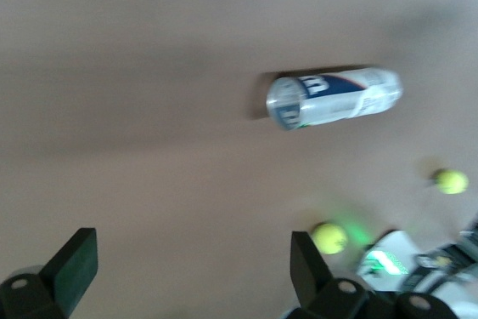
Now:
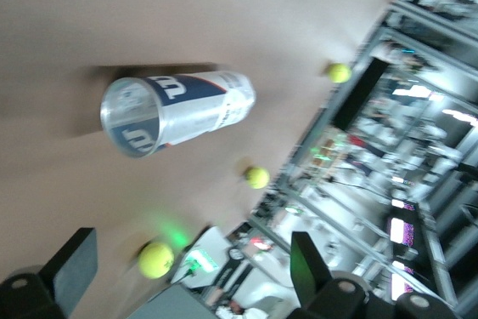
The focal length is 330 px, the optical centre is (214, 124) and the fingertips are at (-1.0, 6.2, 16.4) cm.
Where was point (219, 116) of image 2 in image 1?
[356, 107]
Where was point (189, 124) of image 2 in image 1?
[327, 111]
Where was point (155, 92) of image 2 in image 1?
[302, 88]
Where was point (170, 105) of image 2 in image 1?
[311, 98]
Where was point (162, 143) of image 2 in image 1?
[303, 123]
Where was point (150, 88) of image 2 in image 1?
[300, 85]
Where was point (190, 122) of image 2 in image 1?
[327, 110]
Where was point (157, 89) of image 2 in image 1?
[303, 87]
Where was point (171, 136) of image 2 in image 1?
[310, 119]
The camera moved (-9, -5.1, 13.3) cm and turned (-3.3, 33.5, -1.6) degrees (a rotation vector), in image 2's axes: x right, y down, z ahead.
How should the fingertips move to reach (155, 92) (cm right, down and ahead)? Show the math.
In image 1: (302, 88)
Lens distortion: small
Corrected for the turn = (302, 88) rotated by (3.3, -33.5, 1.6) degrees = (104, 67)
Parallax in x = 104 − 155 = -51 px
Pixels from centre = 104 − 214 = -110 px
Depth = (focal length × move right − pixels from centre × move ahead) / parallax = (330 × (-9) − (-110) × 13.3) / (-51) = (-2970 − (-1463)) / (-51) = -1507 / (-51) = 29.5 cm
Right of the camera = (x − centre x) × depth / focal length = (155 − 214) × 29.5 / 330 = -5.3 cm
Down from the camera = (y − centre y) × depth / focal length = (92 − 124) × 29.5 / 330 = -2.9 cm
Offset = (right, down, depth) − fingertips = (-5.3, -2.9, 29.5) − (-1.0, 6.2, 16.4) = (-4.3, -9.1, 13.1) cm
Is that point where the fingertips would close? no
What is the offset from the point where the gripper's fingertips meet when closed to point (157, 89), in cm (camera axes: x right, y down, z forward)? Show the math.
In image 1: (303, 87)
Lens distortion: small
Corrected for the turn = (303, 87) rotated by (3.3, -33.5, 1.6) degrees = (105, 66)
Parallax in x = 105 − 157 = -52 px
Pixels from centre = 105 − 214 = -109 px
Depth = (focal length × move right − pixels from centre × move ahead) / parallax = (330 × (-9) − (-109) × 13.3) / (-52) = (-2970 − (-1449.7)) / (-52) = -1520.3 / (-52) = 29.2 cm
Right of the camera = (x − centre x) × depth / focal length = (157 − 214) × 29.2 / 330 = -5.0 cm
Down from the camera = (y − centre y) × depth / focal length = (89 − 124) × 29.2 / 330 = -3.1 cm
Offset = (right, down, depth) − fingertips = (-5.0, -3.1, 29.2) − (-1.0, 6.2, 16.4) = (-4.0, -9.3, 12.8) cm
Is that point where the fingertips would close? no
